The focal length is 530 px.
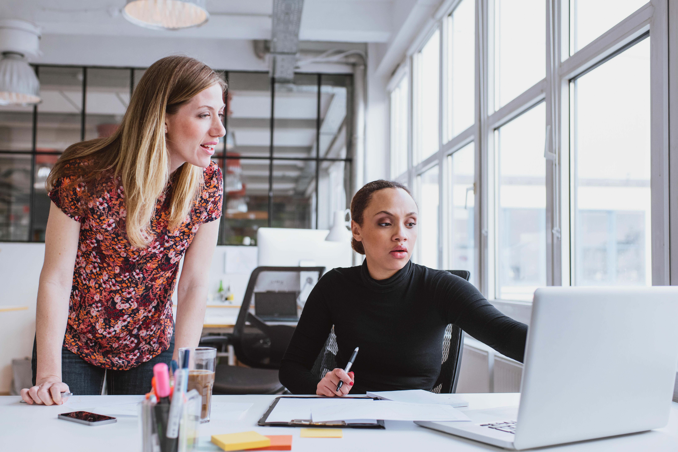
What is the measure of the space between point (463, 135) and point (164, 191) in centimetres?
253

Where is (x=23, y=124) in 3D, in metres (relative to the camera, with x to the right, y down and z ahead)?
(-3.55, -1.14, 5.96)

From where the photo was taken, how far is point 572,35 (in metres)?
2.29

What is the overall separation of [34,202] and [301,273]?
4.28m

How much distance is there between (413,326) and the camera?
1.38 m

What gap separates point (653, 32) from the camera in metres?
1.66

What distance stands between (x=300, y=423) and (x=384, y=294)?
0.54m

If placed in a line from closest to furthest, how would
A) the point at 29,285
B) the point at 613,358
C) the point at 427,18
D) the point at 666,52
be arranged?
the point at 613,358 → the point at 666,52 → the point at 427,18 → the point at 29,285

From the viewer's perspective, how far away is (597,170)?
218 cm

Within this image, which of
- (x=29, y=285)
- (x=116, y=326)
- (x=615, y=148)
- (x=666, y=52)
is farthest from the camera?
(x=29, y=285)

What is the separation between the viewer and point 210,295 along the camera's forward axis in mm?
5398

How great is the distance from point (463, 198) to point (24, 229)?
4.78 m

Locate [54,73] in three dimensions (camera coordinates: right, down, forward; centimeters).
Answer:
(-315, -169, 589)

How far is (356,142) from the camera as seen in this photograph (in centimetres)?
570

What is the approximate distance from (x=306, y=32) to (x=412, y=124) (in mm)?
1296

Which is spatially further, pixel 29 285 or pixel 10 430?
pixel 29 285

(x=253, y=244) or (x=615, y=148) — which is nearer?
(x=615, y=148)

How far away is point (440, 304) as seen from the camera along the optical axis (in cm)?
137

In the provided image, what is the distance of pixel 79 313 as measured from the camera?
4.38ft

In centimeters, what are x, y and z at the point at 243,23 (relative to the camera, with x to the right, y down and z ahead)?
(-88, -186, 486)

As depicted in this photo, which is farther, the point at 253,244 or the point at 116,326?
the point at 253,244

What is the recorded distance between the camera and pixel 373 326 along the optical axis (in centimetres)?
140

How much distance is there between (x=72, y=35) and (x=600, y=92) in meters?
5.57
